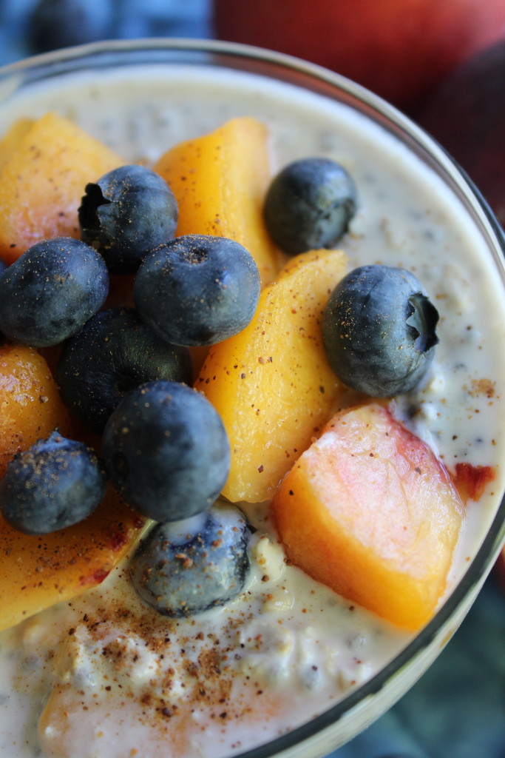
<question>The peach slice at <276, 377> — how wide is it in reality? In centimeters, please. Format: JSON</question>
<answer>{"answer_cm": 1.6}</answer>
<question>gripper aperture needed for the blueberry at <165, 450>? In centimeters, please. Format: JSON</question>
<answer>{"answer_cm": 1.5}</answer>
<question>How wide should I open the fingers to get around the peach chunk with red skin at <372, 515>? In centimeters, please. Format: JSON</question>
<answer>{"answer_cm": 2.0}</answer>
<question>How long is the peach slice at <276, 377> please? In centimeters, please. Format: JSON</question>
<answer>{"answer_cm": 3.0}</answer>
